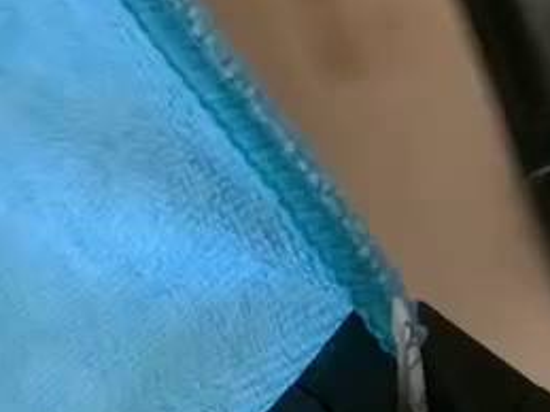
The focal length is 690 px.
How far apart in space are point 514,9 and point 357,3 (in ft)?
0.171

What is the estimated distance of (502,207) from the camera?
0.212m

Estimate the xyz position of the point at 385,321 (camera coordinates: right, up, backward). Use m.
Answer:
(0.015, -0.016, -0.094)

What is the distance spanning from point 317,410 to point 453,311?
0.150 m

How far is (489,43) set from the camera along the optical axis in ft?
0.710

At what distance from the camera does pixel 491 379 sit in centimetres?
7.4

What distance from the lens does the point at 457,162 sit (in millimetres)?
212

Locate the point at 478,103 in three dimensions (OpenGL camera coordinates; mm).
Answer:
(65, 33, -214)

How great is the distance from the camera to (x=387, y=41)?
0.215 m

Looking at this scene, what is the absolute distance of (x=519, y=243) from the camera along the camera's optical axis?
0.211 meters

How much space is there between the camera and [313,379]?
7.6 cm

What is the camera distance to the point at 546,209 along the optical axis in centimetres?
21.3

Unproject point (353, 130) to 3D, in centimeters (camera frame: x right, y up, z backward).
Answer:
(2.5, 2.3, -21.2)

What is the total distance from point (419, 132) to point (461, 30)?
3.6 centimetres

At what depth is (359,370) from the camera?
7.7 cm
